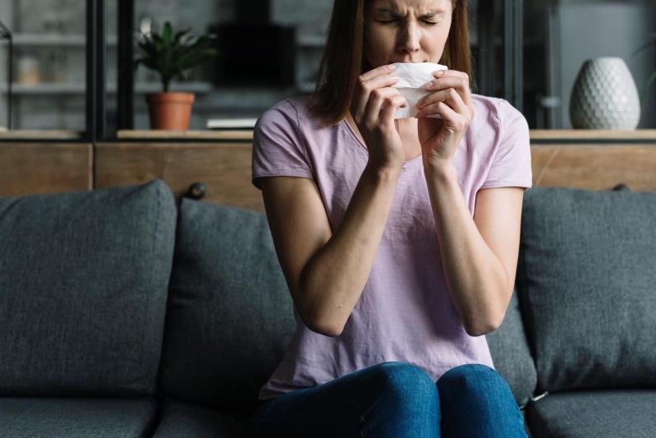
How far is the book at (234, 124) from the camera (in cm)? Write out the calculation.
Edges: (205, 124), (255, 124)
True size ≈ 12.3 cm
Apparent size = 255 - 205 = 50 px
Focal length ≈ 860 px
Distance = focal length * true size / apparent size = 860 * 12.3 / 50 = 211.6 cm
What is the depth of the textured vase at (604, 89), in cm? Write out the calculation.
Edges: (604, 56), (604, 130)
True size ≈ 17.8 cm
Apparent size = 130 - 56 = 74 px
Distance = focal length * true size / apparent size = 860 * 17.8 / 74 = 206.9 cm
